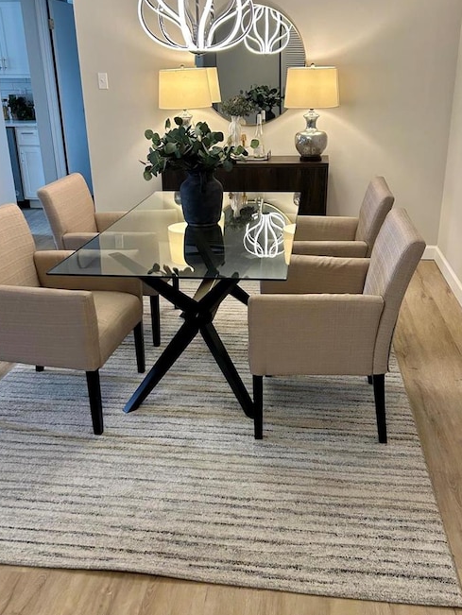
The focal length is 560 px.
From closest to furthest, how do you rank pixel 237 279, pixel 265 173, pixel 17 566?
pixel 17 566
pixel 237 279
pixel 265 173

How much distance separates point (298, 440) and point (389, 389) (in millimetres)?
591

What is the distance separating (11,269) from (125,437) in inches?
34.5

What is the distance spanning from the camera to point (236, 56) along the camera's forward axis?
4.04 m

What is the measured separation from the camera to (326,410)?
247 cm

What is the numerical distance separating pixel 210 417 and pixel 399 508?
863 mm

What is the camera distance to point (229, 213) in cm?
291

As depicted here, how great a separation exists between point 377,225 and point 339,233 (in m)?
0.39

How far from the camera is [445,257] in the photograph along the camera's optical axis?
4045mm

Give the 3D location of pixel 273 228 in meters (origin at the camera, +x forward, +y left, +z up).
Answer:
(2.70, -0.20, 0.38)

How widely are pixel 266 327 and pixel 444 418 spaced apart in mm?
928

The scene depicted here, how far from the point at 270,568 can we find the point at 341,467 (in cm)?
54

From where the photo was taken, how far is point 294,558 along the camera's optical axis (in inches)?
68.7

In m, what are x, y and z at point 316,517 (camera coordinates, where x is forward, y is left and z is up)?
(1.90, -0.28, -0.70)

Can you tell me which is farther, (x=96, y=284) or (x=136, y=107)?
(x=136, y=107)

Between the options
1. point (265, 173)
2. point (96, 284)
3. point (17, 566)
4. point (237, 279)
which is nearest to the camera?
point (17, 566)

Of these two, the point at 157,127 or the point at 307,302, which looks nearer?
the point at 307,302

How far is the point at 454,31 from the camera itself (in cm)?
374

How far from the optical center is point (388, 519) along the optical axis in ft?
6.17

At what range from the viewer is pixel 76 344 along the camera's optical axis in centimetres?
219

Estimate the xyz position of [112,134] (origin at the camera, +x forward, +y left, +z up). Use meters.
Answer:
(4.33, 0.91, 1.34)

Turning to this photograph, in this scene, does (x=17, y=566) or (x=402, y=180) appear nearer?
(x=17, y=566)

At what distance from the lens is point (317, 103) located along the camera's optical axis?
373 centimetres
